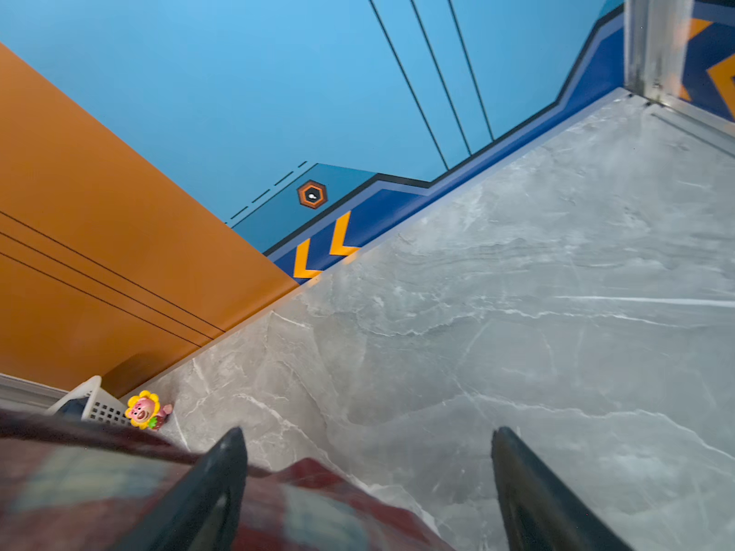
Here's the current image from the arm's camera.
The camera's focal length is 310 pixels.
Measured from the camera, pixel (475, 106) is 41.0cm away.
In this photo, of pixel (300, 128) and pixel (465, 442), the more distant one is pixel (300, 128).
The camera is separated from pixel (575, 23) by 36.0cm.
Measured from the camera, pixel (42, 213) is 41.8cm away.
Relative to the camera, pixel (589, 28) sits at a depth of 36.6cm.
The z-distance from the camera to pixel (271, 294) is 59.5cm.
